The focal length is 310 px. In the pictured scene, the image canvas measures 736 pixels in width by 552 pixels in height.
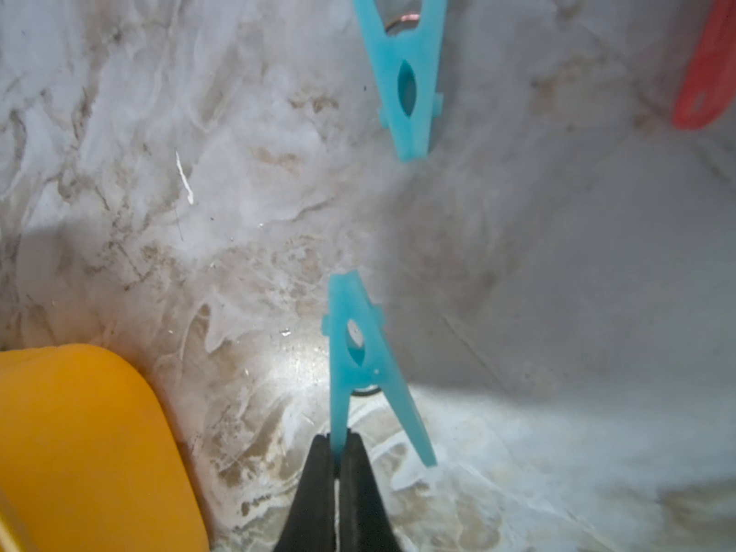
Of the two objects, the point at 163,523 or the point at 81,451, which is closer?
the point at 81,451

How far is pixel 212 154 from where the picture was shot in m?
0.106

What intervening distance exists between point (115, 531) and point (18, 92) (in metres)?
0.169

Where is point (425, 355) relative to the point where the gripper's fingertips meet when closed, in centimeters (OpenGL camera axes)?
(2.8, 2.5, -1.4)

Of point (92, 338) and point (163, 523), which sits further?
point (92, 338)

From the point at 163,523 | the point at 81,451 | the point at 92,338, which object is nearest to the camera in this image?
the point at 81,451

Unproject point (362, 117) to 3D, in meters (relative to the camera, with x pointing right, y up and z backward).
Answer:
(-0.002, 0.045, -0.094)

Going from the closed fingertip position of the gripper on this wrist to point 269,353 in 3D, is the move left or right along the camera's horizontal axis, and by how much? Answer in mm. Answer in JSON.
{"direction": "left", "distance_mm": 32}

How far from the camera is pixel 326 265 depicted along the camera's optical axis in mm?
109

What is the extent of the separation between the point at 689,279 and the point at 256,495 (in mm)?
178

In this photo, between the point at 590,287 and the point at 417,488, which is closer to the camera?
the point at 590,287

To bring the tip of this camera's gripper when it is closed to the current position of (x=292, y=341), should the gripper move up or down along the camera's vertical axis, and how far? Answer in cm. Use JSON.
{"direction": "up", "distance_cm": 2.6}

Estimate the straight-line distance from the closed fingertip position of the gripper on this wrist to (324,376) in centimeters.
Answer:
3.0

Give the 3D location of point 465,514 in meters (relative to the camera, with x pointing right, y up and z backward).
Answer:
(0.036, -0.085, -0.123)

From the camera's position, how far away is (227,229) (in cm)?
11.3

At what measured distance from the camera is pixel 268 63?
3.73 inches

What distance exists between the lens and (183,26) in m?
0.097

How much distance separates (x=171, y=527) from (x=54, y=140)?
0.539 feet

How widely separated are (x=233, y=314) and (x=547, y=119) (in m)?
0.120

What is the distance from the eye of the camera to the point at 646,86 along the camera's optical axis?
8.0 centimetres

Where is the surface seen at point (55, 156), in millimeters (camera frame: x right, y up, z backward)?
(-136, 49, -122)

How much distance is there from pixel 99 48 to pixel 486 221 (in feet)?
0.487

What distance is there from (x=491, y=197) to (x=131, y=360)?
17.1cm

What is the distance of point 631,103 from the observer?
81 millimetres

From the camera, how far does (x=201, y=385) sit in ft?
0.448

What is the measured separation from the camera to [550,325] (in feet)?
0.322

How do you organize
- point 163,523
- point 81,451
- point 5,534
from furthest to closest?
point 163,523 → point 81,451 → point 5,534
